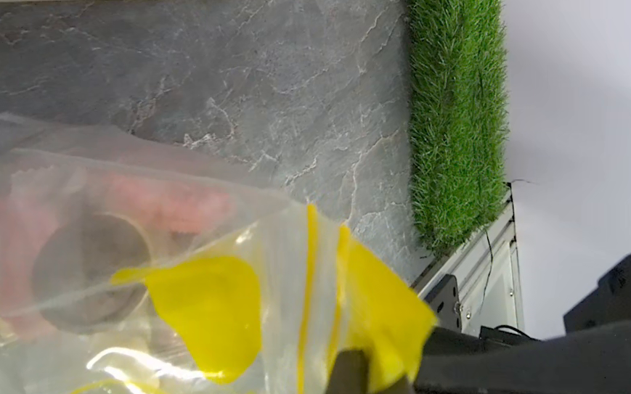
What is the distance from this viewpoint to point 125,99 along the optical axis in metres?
0.248

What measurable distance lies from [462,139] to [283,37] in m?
0.221

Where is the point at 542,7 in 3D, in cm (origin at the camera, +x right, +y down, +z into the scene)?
(29.7, -23.0, 58.8)

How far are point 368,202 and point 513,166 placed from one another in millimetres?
368

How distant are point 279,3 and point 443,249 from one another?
314mm

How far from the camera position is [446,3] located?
415 mm

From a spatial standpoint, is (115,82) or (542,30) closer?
(115,82)

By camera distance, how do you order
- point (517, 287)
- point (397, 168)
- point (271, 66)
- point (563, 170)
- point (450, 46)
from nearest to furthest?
point (271, 66) → point (450, 46) → point (397, 168) → point (563, 170) → point (517, 287)

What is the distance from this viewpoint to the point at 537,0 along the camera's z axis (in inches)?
23.15

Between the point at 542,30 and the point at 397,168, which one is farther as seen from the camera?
the point at 542,30

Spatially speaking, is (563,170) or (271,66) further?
(563,170)

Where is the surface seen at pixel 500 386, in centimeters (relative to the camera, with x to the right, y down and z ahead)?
(4.0, 3.6, 10.9)

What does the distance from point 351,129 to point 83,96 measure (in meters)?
0.212

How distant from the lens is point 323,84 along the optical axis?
0.362 meters

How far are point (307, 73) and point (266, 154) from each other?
0.219 feet

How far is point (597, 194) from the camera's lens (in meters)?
0.639

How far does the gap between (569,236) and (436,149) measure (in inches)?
13.81

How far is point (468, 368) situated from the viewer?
0.114 metres

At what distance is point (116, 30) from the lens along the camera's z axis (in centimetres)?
23.9

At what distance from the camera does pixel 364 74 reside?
40.1cm

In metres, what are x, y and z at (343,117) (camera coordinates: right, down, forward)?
(0.024, -0.060, 0.385)

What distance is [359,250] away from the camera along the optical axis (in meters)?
0.101

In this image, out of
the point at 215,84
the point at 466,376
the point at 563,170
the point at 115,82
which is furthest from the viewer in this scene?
the point at 563,170
